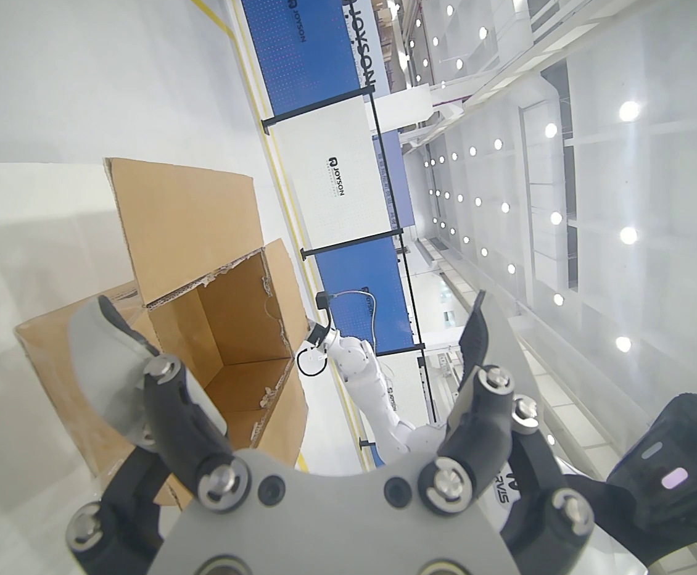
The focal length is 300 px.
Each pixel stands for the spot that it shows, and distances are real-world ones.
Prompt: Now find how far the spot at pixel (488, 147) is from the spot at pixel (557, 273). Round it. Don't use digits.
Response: Three hundred eight centimetres

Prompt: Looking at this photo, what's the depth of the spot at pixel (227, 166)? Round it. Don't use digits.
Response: Two hundred five centimetres

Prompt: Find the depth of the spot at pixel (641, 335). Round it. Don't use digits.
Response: Four hundred twenty centimetres

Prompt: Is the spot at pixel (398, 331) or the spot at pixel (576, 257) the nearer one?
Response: The spot at pixel (398, 331)

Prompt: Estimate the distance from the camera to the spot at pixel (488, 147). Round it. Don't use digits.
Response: Six hundred forty-six centimetres

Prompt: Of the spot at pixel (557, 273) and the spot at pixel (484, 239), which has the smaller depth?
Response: The spot at pixel (557, 273)

